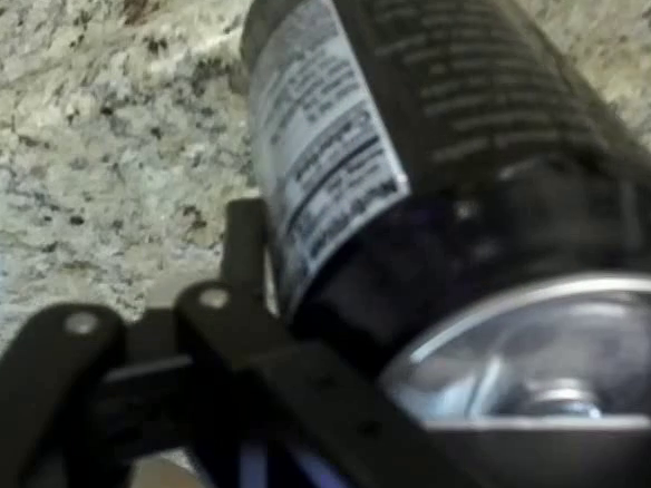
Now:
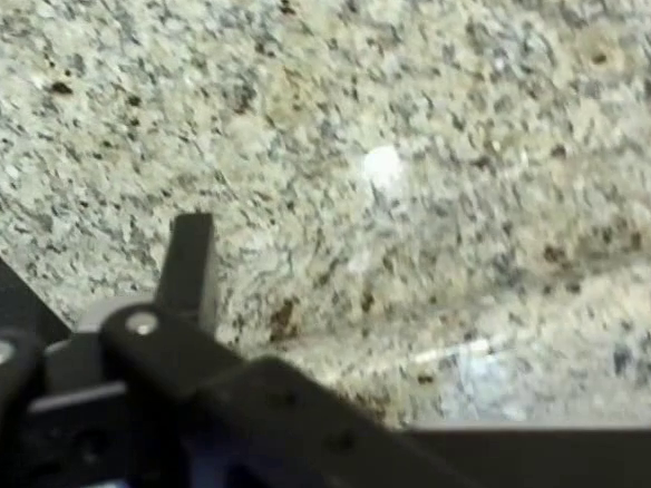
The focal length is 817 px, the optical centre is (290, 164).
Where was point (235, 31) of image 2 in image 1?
out of view
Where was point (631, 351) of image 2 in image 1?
out of view
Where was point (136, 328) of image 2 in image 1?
on the gripper
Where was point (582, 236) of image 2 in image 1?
out of view
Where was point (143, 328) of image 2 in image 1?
on the gripper
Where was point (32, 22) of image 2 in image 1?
out of view
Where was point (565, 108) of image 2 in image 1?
out of view
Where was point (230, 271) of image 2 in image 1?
out of view
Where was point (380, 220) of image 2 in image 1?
out of view
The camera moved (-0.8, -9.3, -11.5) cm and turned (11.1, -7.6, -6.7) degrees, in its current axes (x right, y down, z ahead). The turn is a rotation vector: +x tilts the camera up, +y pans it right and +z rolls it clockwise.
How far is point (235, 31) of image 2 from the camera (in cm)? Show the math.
Same point in image 1: out of view, so can't triangulate
Depth: about 42.2 cm
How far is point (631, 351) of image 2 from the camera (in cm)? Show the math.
Same point in image 1: out of view, so can't triangulate
Depth: about 36.1 cm
